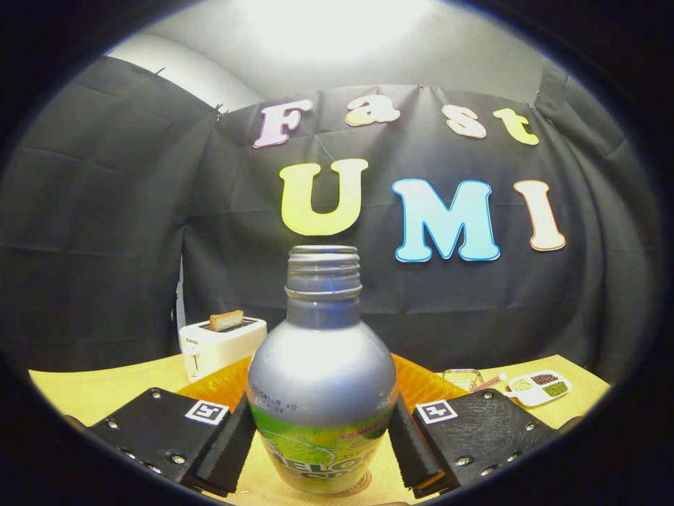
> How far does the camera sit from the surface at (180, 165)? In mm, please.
791
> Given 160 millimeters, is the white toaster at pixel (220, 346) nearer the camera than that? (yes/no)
No
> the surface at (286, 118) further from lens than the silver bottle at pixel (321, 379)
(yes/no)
Yes
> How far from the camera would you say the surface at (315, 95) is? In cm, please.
84.3
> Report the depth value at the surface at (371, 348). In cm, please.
8.1
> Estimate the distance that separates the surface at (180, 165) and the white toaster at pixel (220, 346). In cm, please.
93.0
